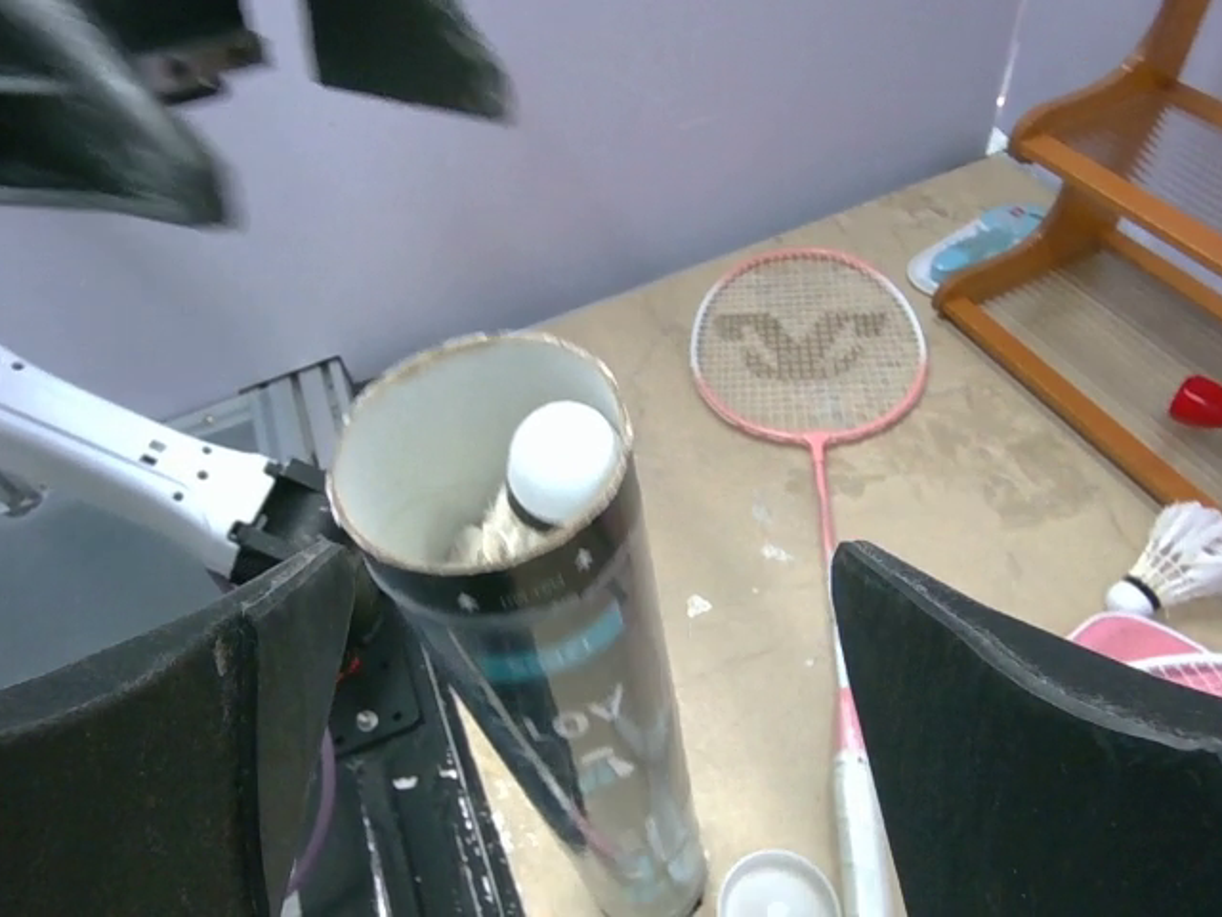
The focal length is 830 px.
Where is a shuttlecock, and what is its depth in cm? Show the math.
Location: (1194, 564)
Opposite edges: (1162, 513), (1187, 600)
Size in pixels = √((1187 − 1162)² + (600 − 513)²) = 91 px
True size ≈ 5.6 cm
Distance = focal length × true size / size in pixels = 830 × 5.6 / 91 = 51.1 cm
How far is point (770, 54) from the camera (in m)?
0.74
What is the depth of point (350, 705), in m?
0.56
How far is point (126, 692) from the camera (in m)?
0.08
